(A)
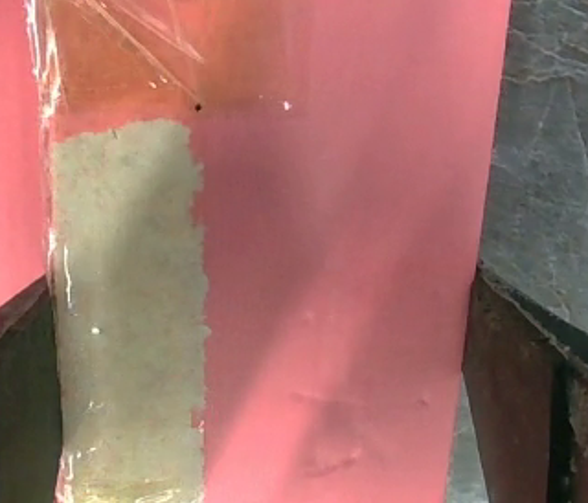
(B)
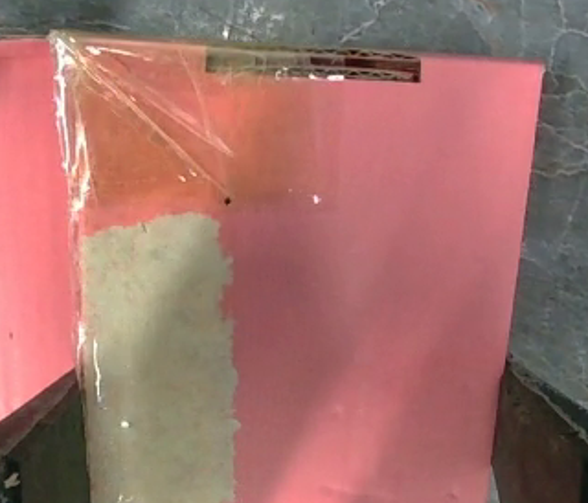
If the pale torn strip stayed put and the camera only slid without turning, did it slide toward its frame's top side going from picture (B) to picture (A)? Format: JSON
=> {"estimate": "no"}
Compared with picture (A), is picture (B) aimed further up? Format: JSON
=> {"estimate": "yes"}
